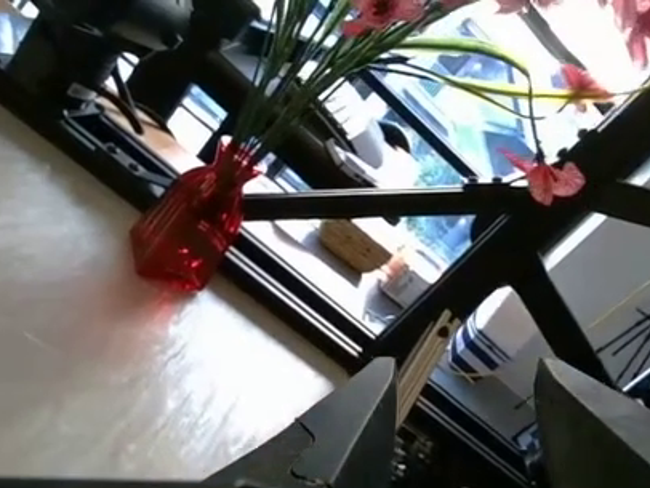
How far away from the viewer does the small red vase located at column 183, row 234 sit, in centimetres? 36.6 cm
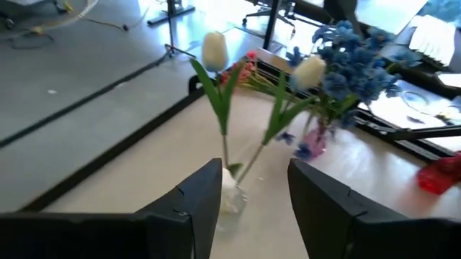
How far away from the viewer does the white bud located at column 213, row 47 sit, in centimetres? 26.7 cm
